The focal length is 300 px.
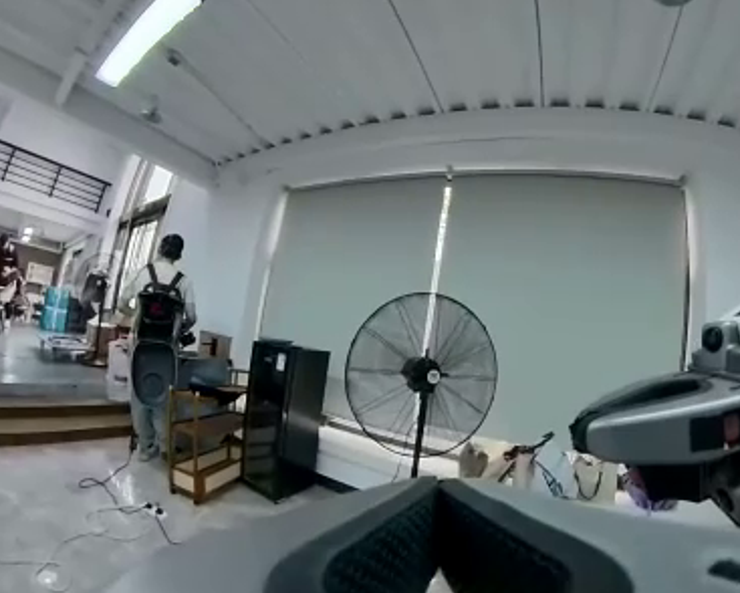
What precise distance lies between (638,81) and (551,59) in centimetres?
56.9

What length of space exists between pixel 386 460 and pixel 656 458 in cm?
208.4

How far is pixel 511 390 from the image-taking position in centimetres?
174.4

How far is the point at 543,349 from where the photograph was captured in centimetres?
169.5

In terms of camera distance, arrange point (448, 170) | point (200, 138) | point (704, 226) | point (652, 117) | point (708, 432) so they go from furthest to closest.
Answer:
point (200, 138)
point (448, 170)
point (652, 117)
point (704, 226)
point (708, 432)

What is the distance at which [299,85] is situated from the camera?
2.112 meters

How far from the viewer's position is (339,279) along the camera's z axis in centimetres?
262.2

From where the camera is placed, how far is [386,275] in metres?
2.404

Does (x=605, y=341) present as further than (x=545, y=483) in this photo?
Yes

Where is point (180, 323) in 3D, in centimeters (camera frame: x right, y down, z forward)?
(-139.7, 17.5, 213.6)

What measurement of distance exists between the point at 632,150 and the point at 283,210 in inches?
122.23

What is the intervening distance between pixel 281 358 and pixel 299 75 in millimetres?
1977

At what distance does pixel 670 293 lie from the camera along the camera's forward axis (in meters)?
1.335

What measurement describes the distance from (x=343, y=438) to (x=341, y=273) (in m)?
1.344

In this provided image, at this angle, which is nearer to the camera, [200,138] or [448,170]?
[448,170]

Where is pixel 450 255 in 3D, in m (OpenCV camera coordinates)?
(0.581, -0.312, 2.162)

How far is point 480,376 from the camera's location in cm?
127.7

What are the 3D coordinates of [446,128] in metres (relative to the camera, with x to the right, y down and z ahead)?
(0.519, -1.260, 2.067)

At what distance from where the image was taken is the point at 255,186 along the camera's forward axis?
320.7cm

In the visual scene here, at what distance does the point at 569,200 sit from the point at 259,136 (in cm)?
283.6

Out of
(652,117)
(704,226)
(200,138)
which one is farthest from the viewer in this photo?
(200,138)

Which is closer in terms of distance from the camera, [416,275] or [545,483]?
[545,483]

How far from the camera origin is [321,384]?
7.114 ft
